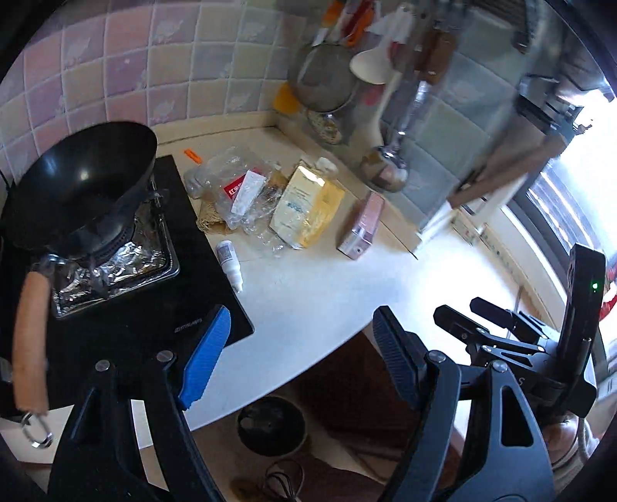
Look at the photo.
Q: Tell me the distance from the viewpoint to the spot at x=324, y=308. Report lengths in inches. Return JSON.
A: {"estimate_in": 13.3}
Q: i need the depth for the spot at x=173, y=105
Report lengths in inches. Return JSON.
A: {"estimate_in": 17.3}
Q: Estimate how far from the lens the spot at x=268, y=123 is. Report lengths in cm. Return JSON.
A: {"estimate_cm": 65.5}
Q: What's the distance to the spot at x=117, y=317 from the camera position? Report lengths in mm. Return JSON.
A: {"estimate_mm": 229}
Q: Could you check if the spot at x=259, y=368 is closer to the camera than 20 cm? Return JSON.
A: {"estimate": false}
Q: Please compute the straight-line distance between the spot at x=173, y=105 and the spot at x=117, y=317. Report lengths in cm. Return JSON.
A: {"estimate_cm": 49.2}
